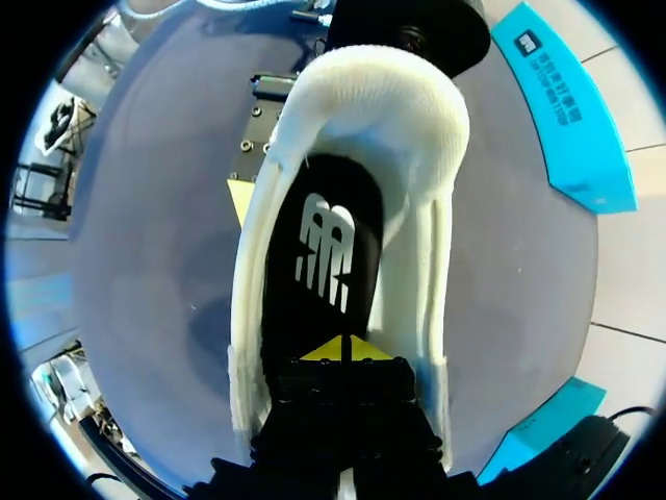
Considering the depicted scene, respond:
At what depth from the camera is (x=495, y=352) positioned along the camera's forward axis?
0.597 feet

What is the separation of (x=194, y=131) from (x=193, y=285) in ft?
0.411

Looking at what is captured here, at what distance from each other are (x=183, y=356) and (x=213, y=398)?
0.147 ft

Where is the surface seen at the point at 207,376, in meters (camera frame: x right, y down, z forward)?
(-0.116, 0.099, 0.133)

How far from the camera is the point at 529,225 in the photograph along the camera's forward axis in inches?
7.30

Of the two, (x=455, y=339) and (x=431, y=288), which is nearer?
(x=431, y=288)

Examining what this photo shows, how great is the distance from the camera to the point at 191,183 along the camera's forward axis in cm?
12.8

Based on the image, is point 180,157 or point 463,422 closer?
point 180,157

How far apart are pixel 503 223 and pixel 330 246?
17.8 cm

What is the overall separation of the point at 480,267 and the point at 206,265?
0.733 feet

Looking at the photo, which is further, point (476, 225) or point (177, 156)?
point (476, 225)

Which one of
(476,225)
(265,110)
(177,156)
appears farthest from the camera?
(476,225)

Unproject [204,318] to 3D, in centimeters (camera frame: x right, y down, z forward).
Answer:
(-10.7, 4.6, 13.3)

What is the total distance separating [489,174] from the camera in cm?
17.2

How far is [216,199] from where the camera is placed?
0.436ft

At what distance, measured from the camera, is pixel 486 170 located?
0.172m

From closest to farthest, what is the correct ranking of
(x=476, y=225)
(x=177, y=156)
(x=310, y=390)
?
(x=310, y=390) < (x=177, y=156) < (x=476, y=225)

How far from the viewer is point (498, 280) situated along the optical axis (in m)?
0.177

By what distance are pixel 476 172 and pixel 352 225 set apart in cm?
14.6

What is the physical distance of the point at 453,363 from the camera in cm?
17.1

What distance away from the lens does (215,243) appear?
13.4 cm

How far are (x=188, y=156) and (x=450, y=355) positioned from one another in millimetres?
281

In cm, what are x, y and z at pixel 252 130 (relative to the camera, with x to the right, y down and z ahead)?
(-4.8, -6.3, 8.9)
